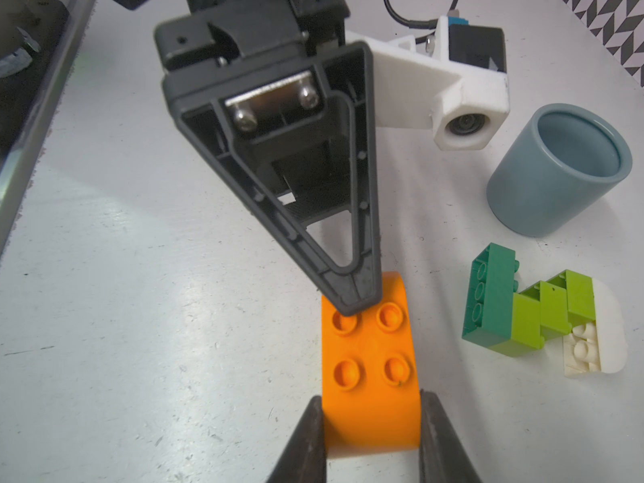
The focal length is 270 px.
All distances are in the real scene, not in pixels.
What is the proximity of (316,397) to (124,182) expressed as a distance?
239 millimetres

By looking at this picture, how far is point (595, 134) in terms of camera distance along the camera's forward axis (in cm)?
18.6

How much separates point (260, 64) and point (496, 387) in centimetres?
21.5

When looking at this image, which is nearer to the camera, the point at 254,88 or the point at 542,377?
the point at 254,88

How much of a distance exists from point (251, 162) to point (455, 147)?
4.20 inches

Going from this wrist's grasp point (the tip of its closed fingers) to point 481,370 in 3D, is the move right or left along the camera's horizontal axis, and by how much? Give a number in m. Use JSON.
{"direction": "right", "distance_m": 0.095}

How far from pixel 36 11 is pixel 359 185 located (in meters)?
0.407

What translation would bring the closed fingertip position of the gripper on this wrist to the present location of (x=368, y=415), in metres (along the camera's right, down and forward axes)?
(-0.002, -0.006, -0.013)

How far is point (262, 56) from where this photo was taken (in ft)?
0.299

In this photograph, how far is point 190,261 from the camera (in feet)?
0.691

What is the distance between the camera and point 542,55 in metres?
0.379

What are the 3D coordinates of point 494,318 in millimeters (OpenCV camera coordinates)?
(111, 46, 161)

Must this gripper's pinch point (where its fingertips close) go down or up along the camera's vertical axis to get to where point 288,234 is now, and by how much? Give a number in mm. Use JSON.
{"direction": "up", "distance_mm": 56}

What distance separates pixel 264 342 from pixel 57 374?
11.8cm

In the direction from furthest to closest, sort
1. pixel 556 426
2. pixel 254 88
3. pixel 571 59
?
1. pixel 571 59
2. pixel 556 426
3. pixel 254 88

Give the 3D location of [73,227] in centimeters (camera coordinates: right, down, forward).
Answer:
(-18.1, -0.9, 22.2)

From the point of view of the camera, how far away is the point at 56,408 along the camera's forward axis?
0.552 ft

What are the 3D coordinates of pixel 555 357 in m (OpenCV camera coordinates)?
(0.172, 0.080, 0.178)

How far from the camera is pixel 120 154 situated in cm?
25.6

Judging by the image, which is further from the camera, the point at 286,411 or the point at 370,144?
the point at 286,411

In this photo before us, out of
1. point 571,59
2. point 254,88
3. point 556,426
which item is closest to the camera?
point 254,88

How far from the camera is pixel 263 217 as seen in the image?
3.63 inches

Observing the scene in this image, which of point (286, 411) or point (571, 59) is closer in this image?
point (286, 411)

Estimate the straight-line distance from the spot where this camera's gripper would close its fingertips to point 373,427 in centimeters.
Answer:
1.4

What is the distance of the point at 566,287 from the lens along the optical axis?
17.1 cm

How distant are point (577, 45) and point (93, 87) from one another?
2.152 feet

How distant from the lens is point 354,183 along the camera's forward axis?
0.301ft
